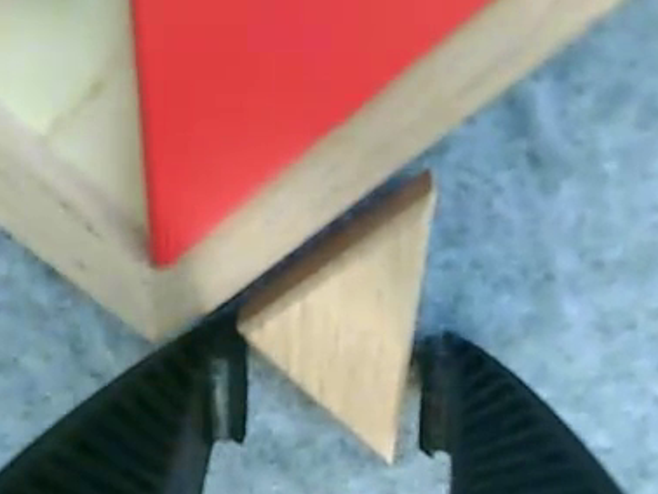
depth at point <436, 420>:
4.3 in.
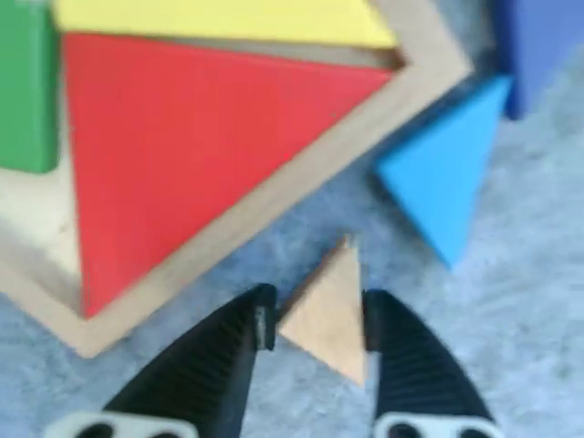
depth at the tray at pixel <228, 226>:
3.8 in.
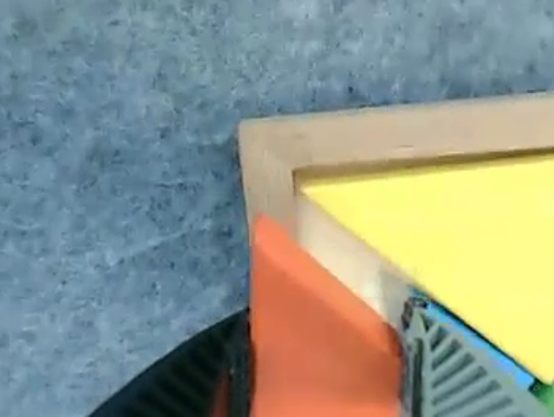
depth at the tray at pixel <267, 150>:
5.5 in.
